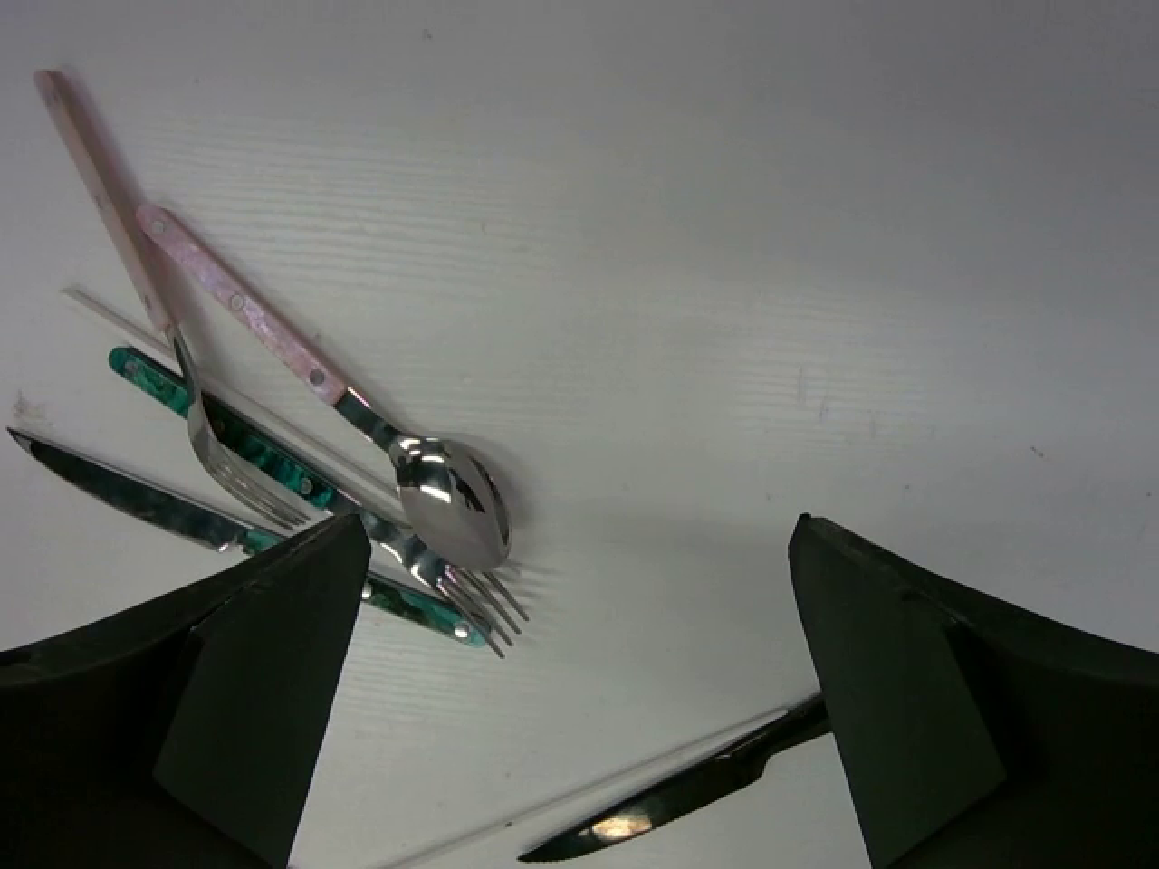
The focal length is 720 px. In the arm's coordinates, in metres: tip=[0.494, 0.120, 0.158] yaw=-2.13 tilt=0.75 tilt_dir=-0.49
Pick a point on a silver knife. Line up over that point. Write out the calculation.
Silver knife: pixel (171, 511)
Spot straight below the gripper: (603, 441)
Gap right in the picture: about -0.192 m
Gap up in the picture: about -0.031 m
Picture right, in the arm's axes = (cos(yaw), sin(yaw)) = (cos(-2.13), sin(-2.13)) = (-0.531, -0.848)
Picture up, in the arm's axes = (-sin(yaw), cos(yaw)) = (0.848, -0.531)
Move = gap right * picture right + gap up * picture up = -0.192 * (-0.531, -0.848) + (-0.031) * (0.848, -0.531) = (0.076, 0.179) m
New position = tip + move = (0.494, 0.120) + (0.076, 0.179) = (0.570, 0.299) m
Distance to move = sqrt(0.076^2 + 0.179^2) = 0.194 m
Already lined up (within 0.02 m)? 0.194 >= 0.02, so no
